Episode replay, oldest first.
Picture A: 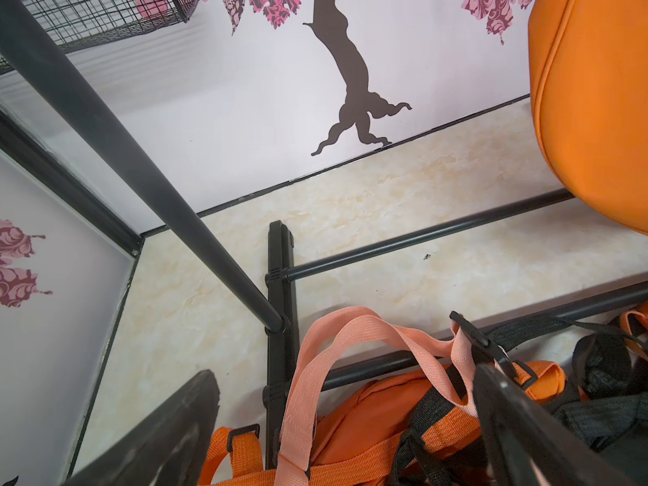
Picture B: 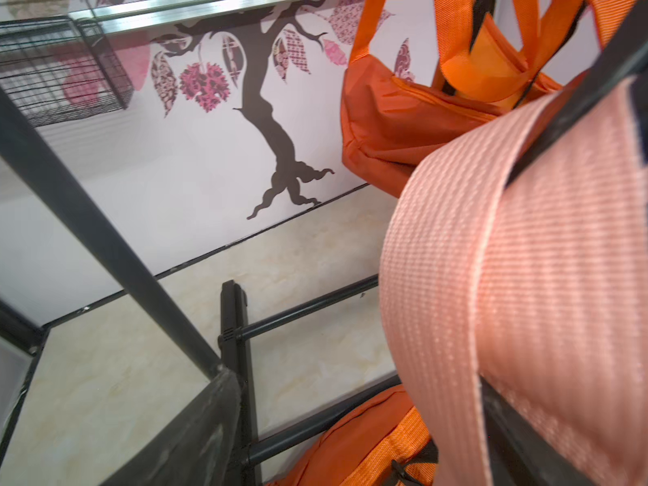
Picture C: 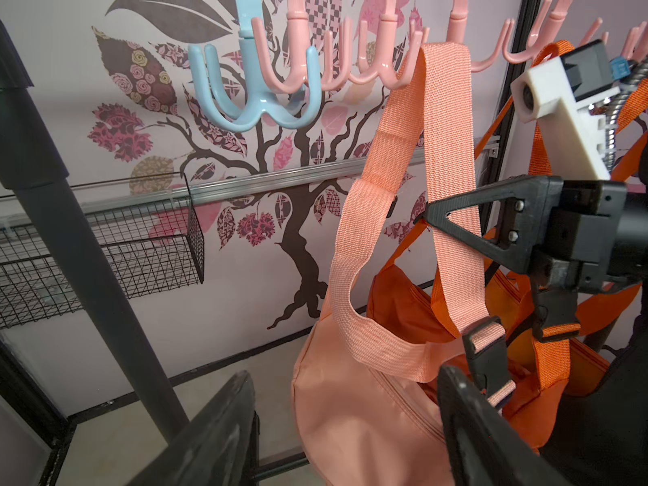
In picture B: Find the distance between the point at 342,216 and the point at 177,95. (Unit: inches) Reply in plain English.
The vector from the point at 342,216 to the point at 177,95 has a length of 15.8 in.
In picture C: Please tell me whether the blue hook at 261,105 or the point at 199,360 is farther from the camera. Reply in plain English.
Comparing the blue hook at 261,105 with the point at 199,360, the object at greater depth is the point at 199,360.
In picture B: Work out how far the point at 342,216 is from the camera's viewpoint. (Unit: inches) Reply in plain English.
In camera coordinates, the point at 342,216 has a depth of 26.1 in.
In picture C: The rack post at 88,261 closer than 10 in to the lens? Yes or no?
yes
